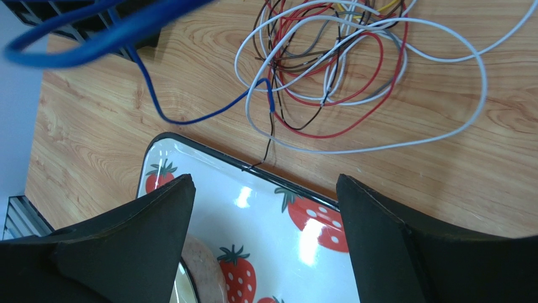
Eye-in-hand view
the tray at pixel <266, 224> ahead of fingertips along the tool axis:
23 millimeters
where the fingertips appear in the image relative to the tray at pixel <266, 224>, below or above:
above
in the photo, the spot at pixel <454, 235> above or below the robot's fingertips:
below
